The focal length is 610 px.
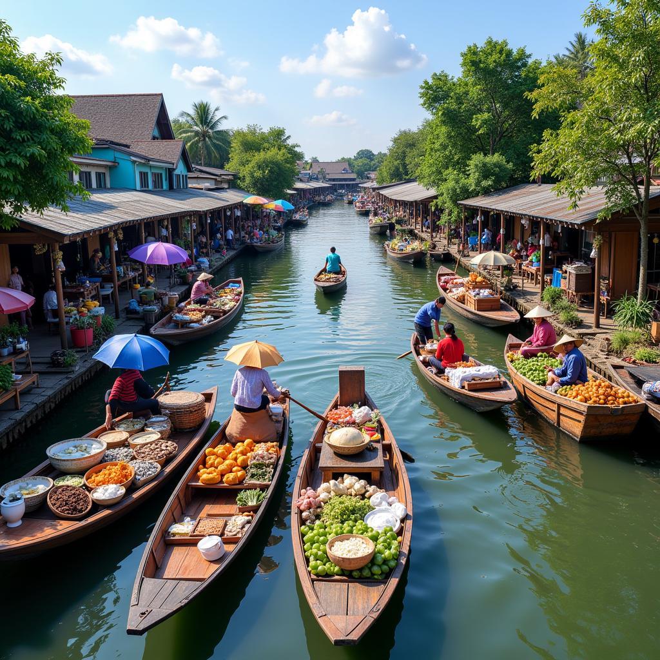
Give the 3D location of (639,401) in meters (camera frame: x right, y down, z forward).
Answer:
(5.50, 1.27, 10.78)

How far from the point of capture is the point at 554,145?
608 inches

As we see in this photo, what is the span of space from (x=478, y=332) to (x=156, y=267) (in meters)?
15.9

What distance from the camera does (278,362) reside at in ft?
33.2

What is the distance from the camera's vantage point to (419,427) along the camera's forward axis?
12.5 metres

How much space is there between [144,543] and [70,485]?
134 cm

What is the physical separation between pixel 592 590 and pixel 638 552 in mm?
1212

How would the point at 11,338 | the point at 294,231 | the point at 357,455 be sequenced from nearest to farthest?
the point at 357,455
the point at 11,338
the point at 294,231

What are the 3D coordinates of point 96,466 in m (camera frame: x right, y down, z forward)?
(-3.47, 2.02, 9.00)

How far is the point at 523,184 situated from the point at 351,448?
84.1ft

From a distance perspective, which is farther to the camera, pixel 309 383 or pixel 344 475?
pixel 309 383

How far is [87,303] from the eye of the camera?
1777 cm

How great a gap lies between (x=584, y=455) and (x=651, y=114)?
757 centimetres

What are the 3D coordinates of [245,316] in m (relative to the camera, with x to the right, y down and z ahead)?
(-3.22, -0.50, 23.03)

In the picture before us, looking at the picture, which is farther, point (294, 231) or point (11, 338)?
point (294, 231)

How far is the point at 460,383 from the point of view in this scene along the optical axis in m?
12.5

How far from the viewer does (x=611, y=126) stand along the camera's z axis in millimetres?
14156

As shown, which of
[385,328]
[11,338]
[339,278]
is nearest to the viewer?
[11,338]

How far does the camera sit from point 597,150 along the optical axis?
14906 millimetres

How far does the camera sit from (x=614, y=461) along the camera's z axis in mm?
10664

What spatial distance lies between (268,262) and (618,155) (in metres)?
24.3

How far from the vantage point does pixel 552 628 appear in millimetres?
6906
